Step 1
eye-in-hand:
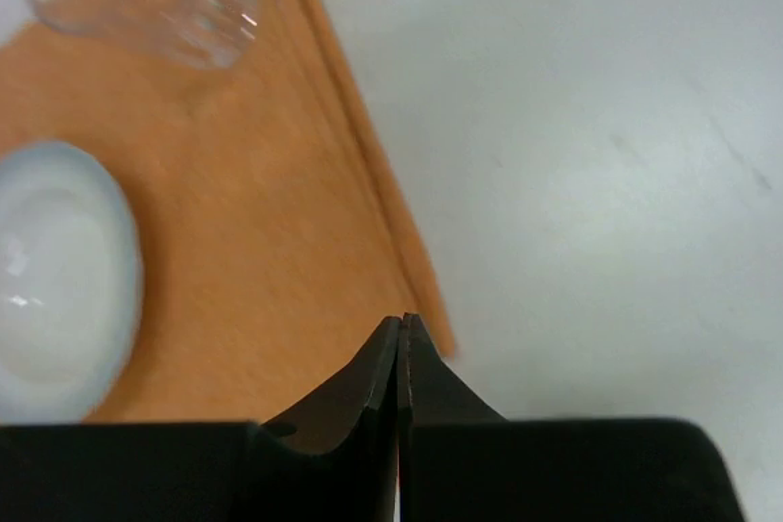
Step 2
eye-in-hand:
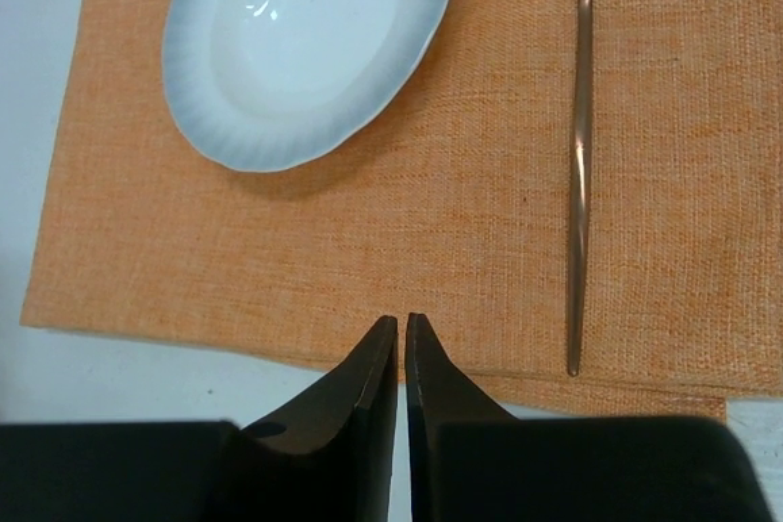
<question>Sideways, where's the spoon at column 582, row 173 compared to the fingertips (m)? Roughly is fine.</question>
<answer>right by 0.07</answer>
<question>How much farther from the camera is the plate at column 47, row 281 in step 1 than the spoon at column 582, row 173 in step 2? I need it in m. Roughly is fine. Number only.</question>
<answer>0.14</answer>
